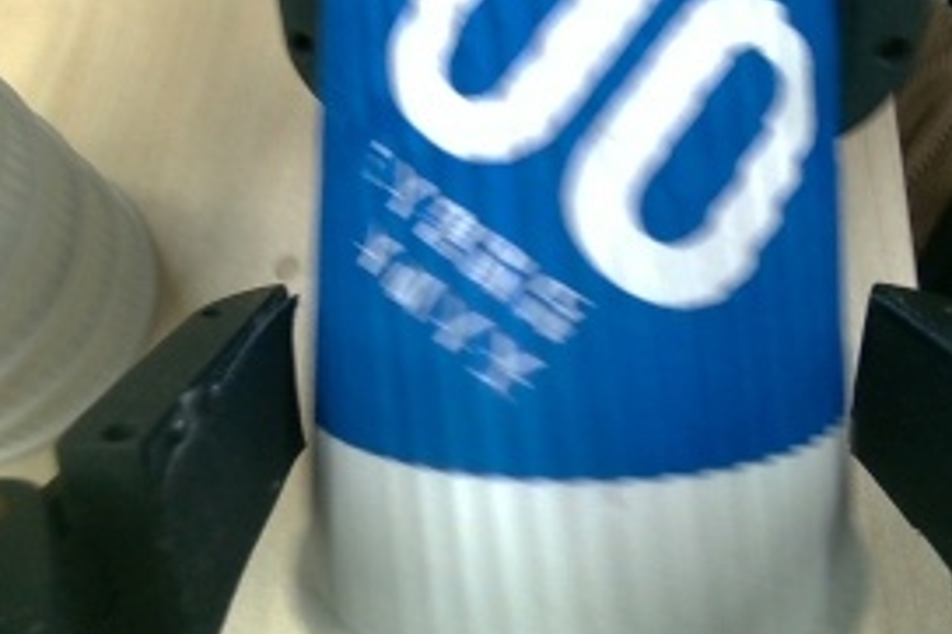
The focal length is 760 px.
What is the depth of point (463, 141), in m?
0.072
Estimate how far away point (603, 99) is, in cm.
7.1
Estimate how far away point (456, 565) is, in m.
0.075
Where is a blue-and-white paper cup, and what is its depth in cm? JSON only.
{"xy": [586, 541], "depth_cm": 7.2}
